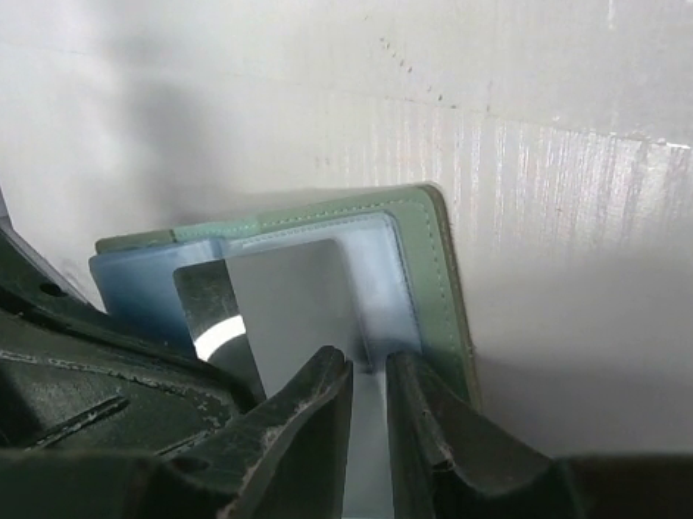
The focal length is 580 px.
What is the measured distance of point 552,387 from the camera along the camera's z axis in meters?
0.118

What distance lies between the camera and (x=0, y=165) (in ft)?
1.686

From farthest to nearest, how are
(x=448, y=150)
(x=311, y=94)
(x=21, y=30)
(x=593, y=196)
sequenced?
(x=21, y=30)
(x=311, y=94)
(x=448, y=150)
(x=593, y=196)

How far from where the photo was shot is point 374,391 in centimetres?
15.9

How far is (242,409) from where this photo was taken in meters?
0.172

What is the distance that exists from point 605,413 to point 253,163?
0.126 metres

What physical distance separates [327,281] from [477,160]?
2.25 inches

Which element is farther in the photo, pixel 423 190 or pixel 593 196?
pixel 423 190

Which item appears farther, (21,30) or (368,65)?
(21,30)

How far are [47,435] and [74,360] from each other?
0.089 feet

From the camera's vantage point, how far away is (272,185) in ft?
0.593

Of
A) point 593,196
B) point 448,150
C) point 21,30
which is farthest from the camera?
point 21,30

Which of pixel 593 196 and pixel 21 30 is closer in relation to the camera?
pixel 593 196

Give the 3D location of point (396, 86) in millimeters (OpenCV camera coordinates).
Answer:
(11, -38, 130)

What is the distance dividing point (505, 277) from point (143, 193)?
196 mm

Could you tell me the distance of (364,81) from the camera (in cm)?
13.7

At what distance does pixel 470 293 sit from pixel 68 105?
0.270m

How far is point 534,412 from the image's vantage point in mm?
123

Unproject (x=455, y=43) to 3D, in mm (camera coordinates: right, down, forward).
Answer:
(22, -42, 114)

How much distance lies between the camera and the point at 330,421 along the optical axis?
10.3 cm

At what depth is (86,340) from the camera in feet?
0.591

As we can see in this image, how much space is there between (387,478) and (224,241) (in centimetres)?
8.7

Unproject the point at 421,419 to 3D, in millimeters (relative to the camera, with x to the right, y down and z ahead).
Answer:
(12, 26, 93)
